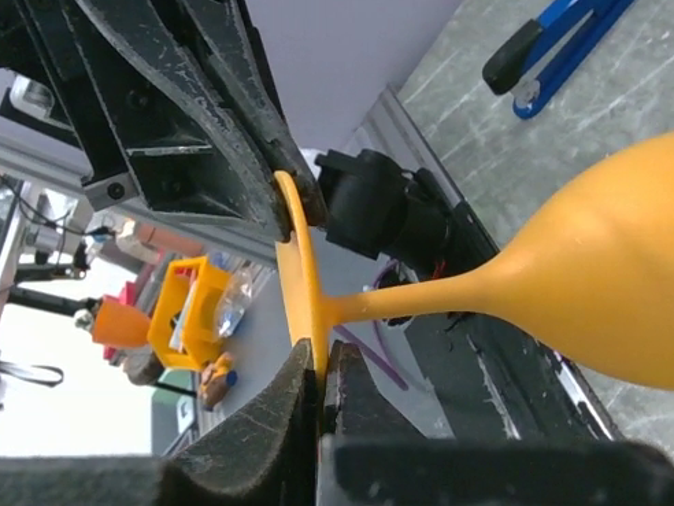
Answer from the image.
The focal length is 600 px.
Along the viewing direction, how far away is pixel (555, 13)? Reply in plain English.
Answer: The camera sees pixel (555, 13) at a depth of 50.1 cm.
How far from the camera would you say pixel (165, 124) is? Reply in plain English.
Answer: The camera depth at pixel (165, 124) is 20.1 cm.
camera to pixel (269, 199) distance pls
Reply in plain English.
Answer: In this image, the depth of pixel (269, 199) is roughly 15.5 cm.
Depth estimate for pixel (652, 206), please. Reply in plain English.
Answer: The camera depth at pixel (652, 206) is 14.1 cm.
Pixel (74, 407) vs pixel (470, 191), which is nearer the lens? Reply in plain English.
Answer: Pixel (74, 407) and pixel (470, 191) differ in depth, and the closer of them is pixel (470, 191).
